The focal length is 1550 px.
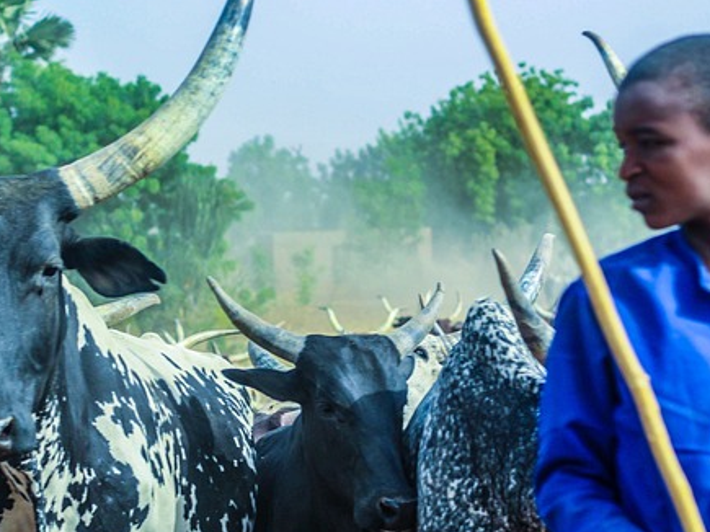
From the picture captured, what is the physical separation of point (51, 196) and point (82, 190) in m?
0.13

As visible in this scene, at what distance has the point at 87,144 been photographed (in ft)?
82.6

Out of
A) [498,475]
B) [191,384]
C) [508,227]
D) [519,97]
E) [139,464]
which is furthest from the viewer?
[508,227]

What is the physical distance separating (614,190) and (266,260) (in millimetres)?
15181

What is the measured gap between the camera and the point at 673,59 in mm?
2502

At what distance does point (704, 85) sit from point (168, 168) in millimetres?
23525

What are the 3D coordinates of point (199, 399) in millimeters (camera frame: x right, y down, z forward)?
(-582, 499, 5795)

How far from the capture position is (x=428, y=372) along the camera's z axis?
652 centimetres

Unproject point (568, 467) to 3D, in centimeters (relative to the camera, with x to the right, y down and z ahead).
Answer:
(35, 33, 255)

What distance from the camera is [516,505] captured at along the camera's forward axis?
4070 millimetres

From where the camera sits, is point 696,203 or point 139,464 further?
point 139,464

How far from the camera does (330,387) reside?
553cm

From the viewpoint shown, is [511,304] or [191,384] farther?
[191,384]

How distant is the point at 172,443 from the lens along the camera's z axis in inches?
206

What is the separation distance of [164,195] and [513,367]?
2164 centimetres

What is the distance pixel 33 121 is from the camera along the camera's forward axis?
25.6 m

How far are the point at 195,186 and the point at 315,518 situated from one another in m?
20.5

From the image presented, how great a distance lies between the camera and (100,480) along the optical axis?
4.77 metres

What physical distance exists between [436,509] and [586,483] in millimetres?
1878

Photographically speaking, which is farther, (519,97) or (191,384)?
(191,384)

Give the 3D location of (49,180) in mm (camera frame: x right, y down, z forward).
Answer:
(-917, -258, 4628)

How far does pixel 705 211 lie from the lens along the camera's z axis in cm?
253

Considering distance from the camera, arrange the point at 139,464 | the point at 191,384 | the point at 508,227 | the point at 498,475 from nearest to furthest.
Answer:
the point at 498,475 → the point at 139,464 → the point at 191,384 → the point at 508,227
